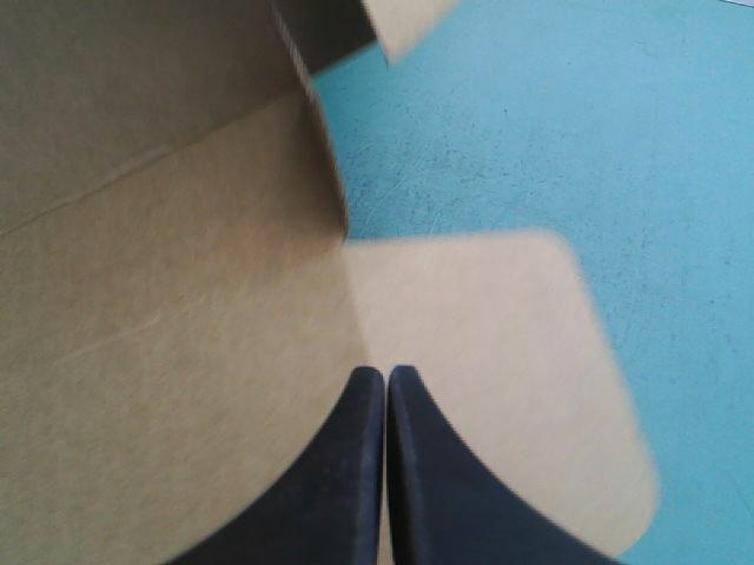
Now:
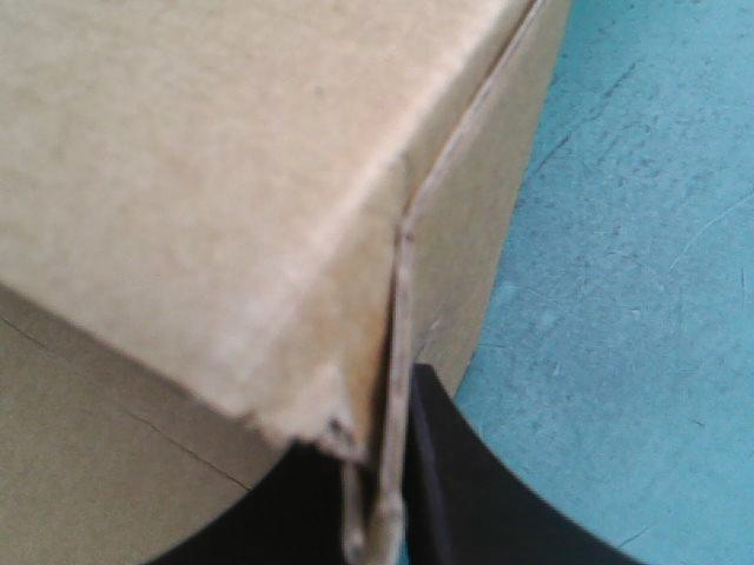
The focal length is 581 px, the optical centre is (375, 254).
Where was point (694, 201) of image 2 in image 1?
[364, 197]
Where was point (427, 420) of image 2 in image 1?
on the gripper
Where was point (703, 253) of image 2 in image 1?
[375, 223]
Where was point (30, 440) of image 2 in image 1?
out of view
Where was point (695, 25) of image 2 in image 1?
[345, 102]
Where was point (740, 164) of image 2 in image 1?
[384, 172]
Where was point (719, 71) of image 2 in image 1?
[363, 124]
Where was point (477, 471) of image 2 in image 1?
on the gripper
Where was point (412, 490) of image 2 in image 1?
on the gripper
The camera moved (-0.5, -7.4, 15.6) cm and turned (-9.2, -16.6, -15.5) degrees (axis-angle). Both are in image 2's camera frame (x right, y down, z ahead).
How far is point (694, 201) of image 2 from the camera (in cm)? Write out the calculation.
In image 1: (364, 197)
Lens distortion: small
Without the rotation = (364, 197) rotated by (9.2, 16.6, 15.5) degrees = (567, 119)
Parallax in x = 567 − 694 = -127 px
Pixels from centre = 567 − 375 = 192 px
Depth = (focal length × move right − pixels from centre × move ahead) ÷ parallax = (581 × (-0.5) − 192 × 15.6) ÷ (-127) = (-290.5 − 2995.2) ÷ (-127) = -3285.7 ÷ (-127) = 25.9 cm
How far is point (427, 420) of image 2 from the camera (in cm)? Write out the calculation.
In image 1: it moves with the camera, so can't triangulate
Depth ≈ 9.4 cm
